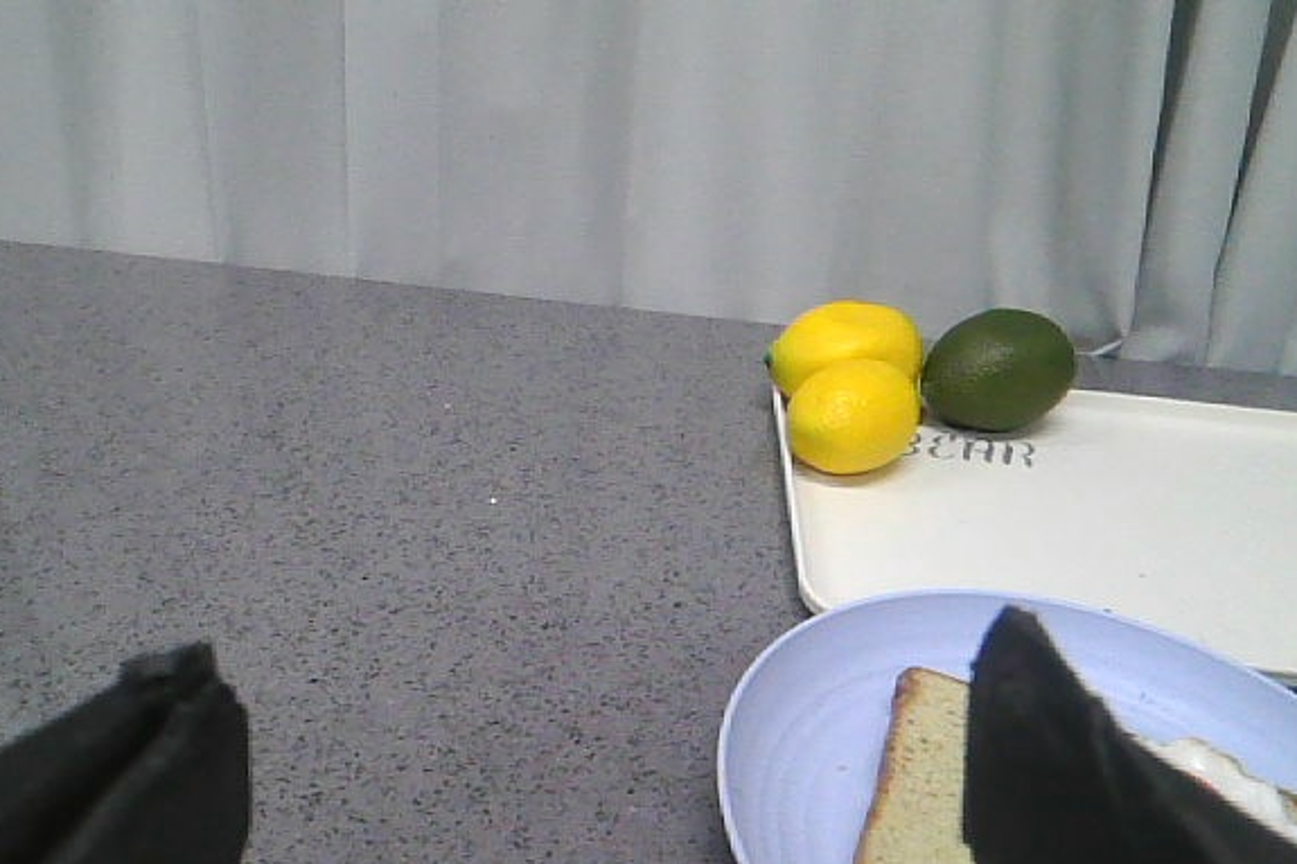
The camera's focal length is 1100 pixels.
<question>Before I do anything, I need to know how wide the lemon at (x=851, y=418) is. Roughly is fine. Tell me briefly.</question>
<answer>The lemon at (x=851, y=418): about 6 centimetres.</answer>
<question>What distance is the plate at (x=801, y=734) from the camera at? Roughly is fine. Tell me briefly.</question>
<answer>It's 38 centimetres away.</answer>
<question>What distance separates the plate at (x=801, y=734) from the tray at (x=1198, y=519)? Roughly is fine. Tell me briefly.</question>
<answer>Roughly 29 centimetres in a straight line.</answer>
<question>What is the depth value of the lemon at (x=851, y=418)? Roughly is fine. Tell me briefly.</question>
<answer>I'd estimate 54 centimetres.</answer>
